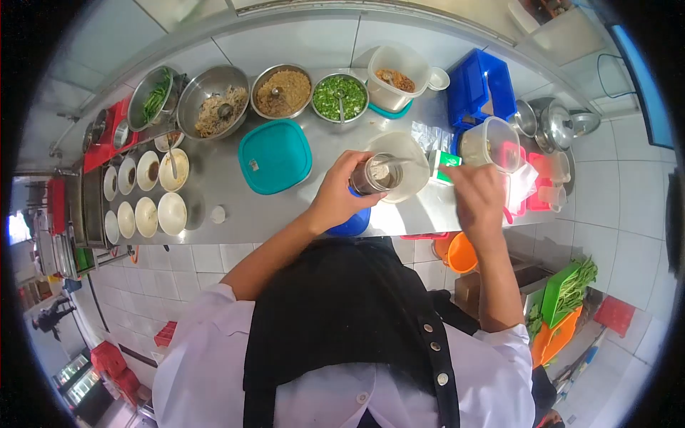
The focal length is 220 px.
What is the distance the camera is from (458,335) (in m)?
0.261

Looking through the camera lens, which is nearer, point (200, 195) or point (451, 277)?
point (200, 195)

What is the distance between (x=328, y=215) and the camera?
0.384 m

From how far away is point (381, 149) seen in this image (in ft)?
1.825

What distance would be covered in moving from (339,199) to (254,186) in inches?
9.39

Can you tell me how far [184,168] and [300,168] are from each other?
19.86 inches

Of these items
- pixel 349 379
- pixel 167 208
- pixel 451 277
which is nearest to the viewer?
pixel 349 379

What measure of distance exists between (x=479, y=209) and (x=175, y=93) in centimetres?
81.6

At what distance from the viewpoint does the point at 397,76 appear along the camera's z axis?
0.588 m

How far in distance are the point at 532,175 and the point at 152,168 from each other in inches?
59.76

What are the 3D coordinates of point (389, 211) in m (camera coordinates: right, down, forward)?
(0.137, -0.036, 0.719)

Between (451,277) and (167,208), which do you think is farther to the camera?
(451,277)

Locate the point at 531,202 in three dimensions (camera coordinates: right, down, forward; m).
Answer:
(0.850, -0.091, 0.746)

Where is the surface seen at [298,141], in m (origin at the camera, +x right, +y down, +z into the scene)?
(-0.115, -0.189, 0.481)

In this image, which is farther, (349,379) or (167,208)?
(167,208)

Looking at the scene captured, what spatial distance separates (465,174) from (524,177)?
668mm

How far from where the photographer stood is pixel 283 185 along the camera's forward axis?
49.6 centimetres

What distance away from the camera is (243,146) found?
46.3 centimetres

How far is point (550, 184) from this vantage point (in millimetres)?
711

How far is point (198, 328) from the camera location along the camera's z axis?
0.197 meters

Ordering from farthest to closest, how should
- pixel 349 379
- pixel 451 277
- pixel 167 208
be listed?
pixel 451 277 → pixel 167 208 → pixel 349 379

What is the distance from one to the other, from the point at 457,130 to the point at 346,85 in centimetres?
42.1

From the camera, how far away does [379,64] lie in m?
0.586
